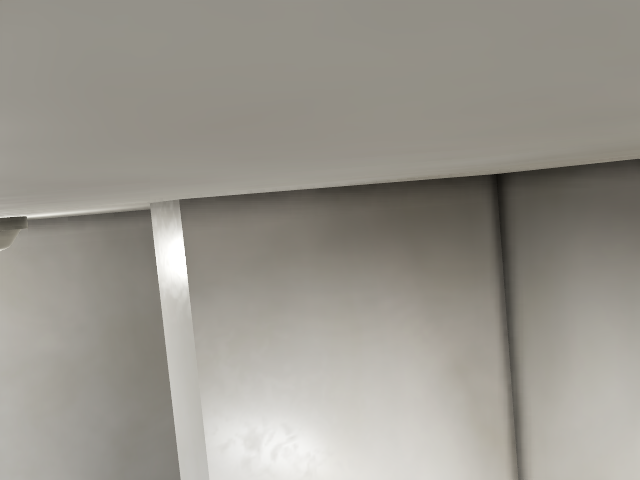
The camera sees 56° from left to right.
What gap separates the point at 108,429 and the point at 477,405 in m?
1.112

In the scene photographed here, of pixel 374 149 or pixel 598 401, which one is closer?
pixel 374 149

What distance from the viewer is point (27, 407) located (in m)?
1.611

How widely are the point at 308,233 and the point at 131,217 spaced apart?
1.025 metres

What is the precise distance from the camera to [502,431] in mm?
1184

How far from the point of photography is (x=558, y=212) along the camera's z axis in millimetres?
1076

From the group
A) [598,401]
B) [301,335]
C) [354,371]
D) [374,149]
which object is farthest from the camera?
[598,401]

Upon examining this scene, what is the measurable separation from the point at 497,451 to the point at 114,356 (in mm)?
1105

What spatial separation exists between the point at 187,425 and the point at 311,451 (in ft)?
0.633

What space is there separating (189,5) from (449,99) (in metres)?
0.075

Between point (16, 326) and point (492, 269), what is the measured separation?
1.227 meters

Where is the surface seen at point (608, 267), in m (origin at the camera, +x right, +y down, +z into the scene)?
(0.485, 0.046, 1.014)

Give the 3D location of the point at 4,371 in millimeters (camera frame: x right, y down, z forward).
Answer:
(-826, 344, 1579)

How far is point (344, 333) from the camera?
3.113 feet

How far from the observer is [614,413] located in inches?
40.75

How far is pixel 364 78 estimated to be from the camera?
0.086m

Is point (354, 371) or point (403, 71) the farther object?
point (354, 371)

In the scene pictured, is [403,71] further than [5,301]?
No

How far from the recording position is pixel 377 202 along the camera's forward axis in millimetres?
990

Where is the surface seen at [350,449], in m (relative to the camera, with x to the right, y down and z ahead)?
(0.048, 0.332, 0.956)

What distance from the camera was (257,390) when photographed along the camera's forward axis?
0.855 meters

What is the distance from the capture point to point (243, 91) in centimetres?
8.8

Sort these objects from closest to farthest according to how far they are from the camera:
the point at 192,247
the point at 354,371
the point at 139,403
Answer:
the point at 192,247 < the point at 354,371 < the point at 139,403
